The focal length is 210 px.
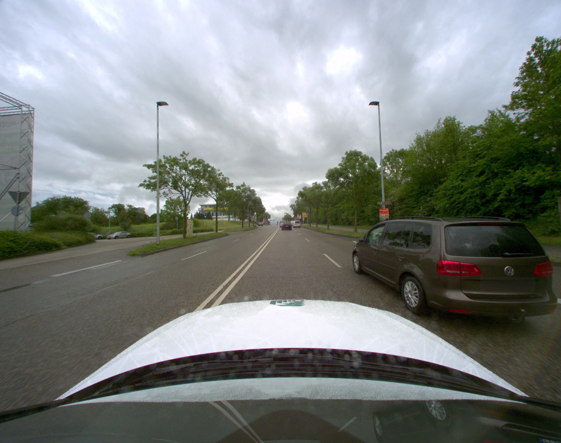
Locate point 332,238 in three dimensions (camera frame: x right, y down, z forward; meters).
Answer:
(4.34, 1.60, 18.83)

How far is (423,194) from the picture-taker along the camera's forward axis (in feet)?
64.6

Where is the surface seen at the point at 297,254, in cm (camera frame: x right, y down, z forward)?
(62, 157, 970)

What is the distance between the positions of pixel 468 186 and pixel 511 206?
7.64 feet

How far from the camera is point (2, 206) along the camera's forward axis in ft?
48.3

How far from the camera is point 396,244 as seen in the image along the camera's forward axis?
13.5 feet

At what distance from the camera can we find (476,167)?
13.0 m

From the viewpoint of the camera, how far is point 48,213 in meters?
17.2

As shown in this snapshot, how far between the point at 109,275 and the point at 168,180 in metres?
15.3

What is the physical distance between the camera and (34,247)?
1168 centimetres

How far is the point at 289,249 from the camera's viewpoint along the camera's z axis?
458 inches

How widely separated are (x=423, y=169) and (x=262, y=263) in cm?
1780

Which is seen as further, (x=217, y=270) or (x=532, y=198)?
(x=532, y=198)

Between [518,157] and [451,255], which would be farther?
[518,157]

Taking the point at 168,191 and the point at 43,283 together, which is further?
the point at 168,191

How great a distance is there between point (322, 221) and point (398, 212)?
45.7 metres

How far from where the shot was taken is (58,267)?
28.2 feet

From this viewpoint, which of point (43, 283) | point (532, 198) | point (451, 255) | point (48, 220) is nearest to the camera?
point (451, 255)

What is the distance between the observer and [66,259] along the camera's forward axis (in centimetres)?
1047

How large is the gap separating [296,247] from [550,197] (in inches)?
523

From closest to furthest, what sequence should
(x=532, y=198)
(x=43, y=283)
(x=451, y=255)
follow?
(x=451, y=255)
(x=43, y=283)
(x=532, y=198)

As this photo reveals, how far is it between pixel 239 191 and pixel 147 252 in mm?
35481

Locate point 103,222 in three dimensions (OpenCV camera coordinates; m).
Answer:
(-49.06, 0.58, 56.79)
